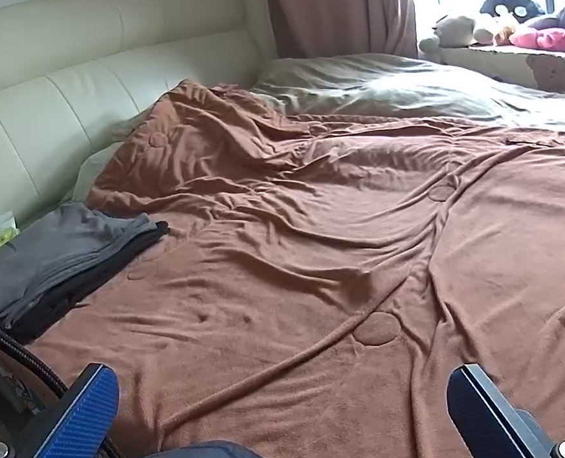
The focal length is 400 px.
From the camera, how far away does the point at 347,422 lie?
0.259 m

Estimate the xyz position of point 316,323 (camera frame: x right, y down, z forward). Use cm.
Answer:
(3.0, 8.5, 36.0)

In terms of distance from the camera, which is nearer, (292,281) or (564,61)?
(292,281)

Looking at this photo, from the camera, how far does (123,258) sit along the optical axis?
20.88 inches

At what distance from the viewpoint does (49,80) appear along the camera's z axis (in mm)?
1004

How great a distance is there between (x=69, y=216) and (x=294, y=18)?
1433 mm

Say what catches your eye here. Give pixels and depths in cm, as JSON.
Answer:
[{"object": "blanket", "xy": [418, 284], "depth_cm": 39.3}]

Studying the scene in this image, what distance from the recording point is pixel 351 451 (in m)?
0.235

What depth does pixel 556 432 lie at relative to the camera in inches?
8.07

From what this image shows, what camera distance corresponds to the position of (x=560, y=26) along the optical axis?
1150 mm

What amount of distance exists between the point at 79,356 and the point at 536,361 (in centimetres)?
40.7

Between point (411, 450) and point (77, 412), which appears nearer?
point (77, 412)

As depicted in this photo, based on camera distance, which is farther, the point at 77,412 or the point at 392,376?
the point at 392,376

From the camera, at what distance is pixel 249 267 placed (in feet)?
1.521

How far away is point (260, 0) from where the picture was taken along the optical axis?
66.13 inches

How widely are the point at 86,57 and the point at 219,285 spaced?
109.4 centimetres

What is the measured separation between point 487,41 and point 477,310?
1348 millimetres

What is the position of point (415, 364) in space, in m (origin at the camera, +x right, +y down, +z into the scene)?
(0.104, 0.105, 0.296)
